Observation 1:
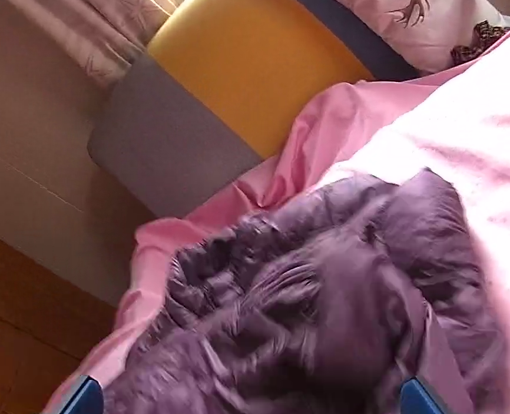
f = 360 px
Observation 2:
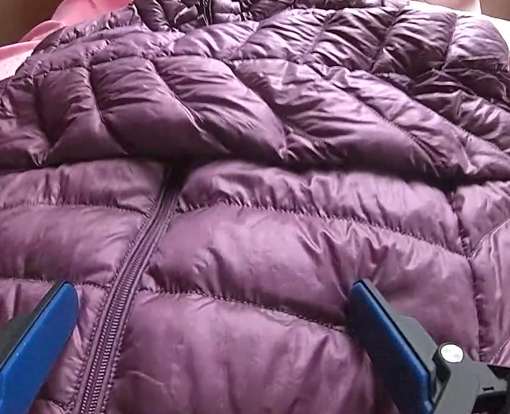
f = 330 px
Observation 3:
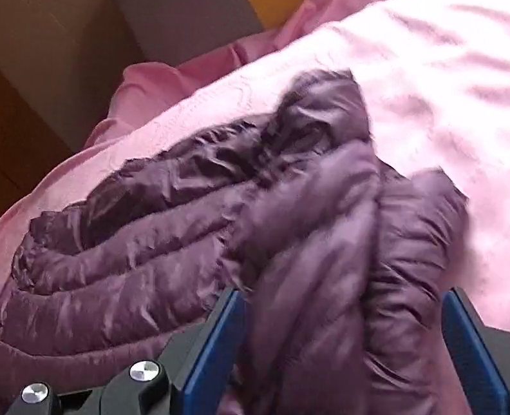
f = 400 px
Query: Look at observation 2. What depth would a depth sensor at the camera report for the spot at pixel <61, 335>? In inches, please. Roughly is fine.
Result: 3 in.
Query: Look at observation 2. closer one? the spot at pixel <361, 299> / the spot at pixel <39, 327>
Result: The spot at pixel <39, 327>.
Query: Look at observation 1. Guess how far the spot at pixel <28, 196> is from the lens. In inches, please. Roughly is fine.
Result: 58 in.
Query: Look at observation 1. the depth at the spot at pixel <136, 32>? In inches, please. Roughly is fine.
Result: 43 in.
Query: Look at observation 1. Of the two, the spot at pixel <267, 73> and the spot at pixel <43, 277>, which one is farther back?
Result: The spot at pixel <43, 277>.
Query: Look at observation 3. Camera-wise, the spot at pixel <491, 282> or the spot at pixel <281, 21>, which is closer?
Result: The spot at pixel <491, 282>.
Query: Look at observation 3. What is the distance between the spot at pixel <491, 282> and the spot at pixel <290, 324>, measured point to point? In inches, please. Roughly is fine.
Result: 5 in.
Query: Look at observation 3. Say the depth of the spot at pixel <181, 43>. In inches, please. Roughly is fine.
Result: 45 in.
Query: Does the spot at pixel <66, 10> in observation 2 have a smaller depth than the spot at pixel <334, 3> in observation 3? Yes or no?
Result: Yes.
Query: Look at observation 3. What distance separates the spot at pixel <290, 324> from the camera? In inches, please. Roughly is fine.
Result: 6 in.
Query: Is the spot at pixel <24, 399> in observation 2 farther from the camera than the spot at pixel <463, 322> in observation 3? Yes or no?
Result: No.
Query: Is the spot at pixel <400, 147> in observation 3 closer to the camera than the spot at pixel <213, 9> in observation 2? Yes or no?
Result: No.
